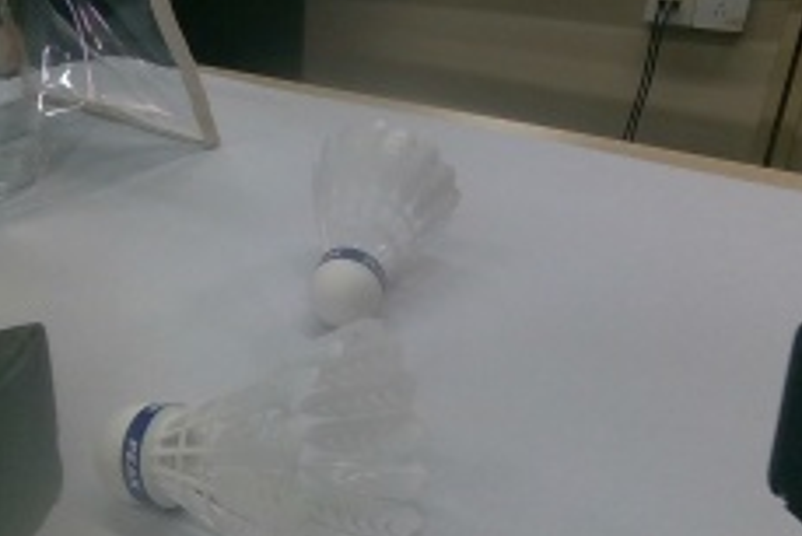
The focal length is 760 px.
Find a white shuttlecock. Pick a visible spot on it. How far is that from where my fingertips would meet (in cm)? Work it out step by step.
Where the fingertips would meet: at (406, 344), depth ≈ 11.2 cm
White shuttlecock: at (386, 180), depth ≈ 28.9 cm
Ahead = object depth - fingertip depth = 28.9 - 11.2 = 17.7 cm
Right of the fingertips ≈ 0.7 cm
Down from the fingertips ≈ -5.2 cm
Total distance = sqrt(ahead^2 + right^2 + down^2) = sqrt(17.7^2 + 0.7^2 + (-5.2)^2) = 18.5 cm
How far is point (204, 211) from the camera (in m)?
0.38
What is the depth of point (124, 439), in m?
0.18
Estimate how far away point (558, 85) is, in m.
1.54
